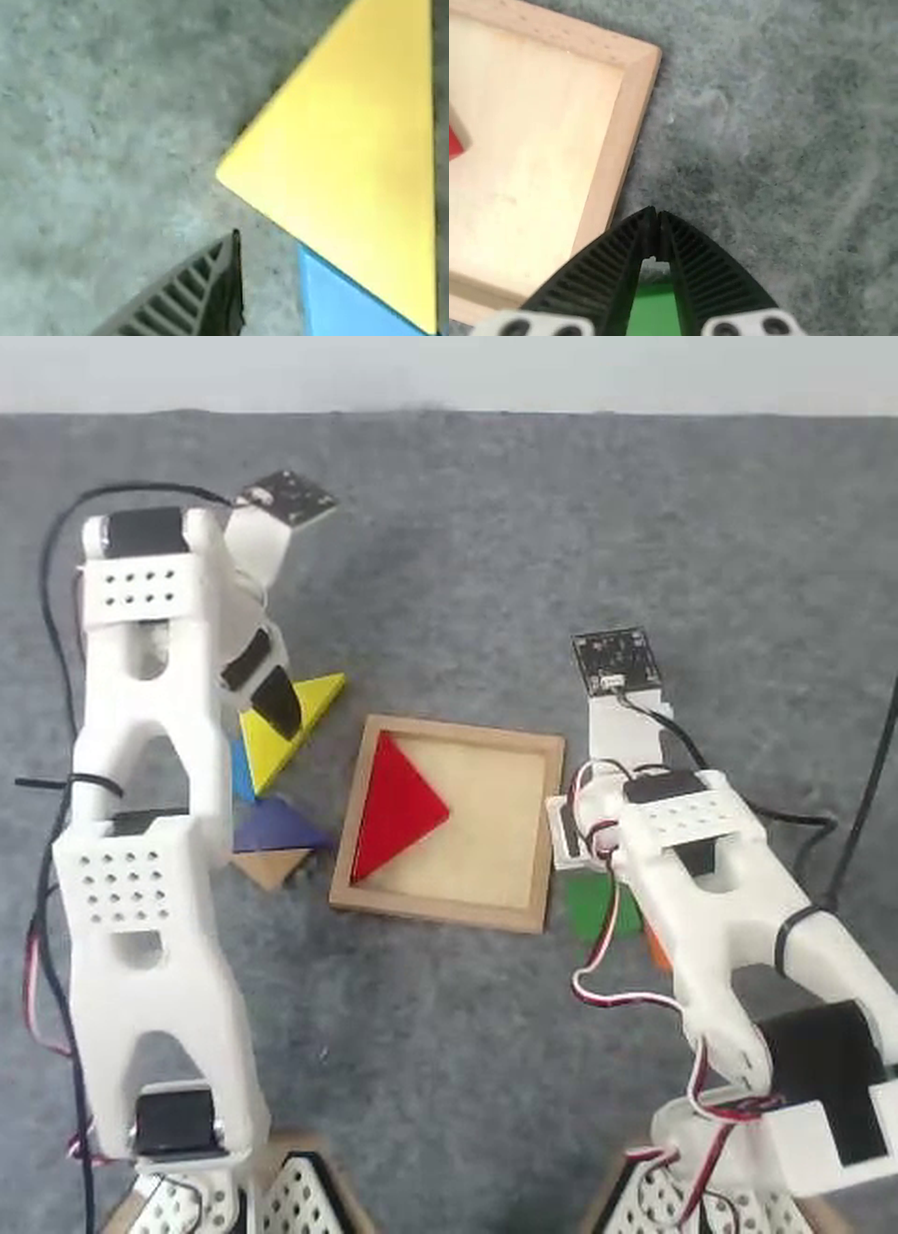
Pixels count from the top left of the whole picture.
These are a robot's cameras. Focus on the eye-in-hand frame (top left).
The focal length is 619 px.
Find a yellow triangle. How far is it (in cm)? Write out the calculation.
Location: (357, 136)
Opposite edges: (246, 131), (432, 128)
Size in pixels = √((432 − 246)² + (131 − 128)²) = 186 px
True size ≈ 4.4 cm
Depth = focal length × true size ÷ size in pixels = 619 × 4.4 ÷ 186 = 14.6 cm
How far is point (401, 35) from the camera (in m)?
0.138
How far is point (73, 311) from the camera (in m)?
0.171
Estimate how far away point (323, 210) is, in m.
0.154
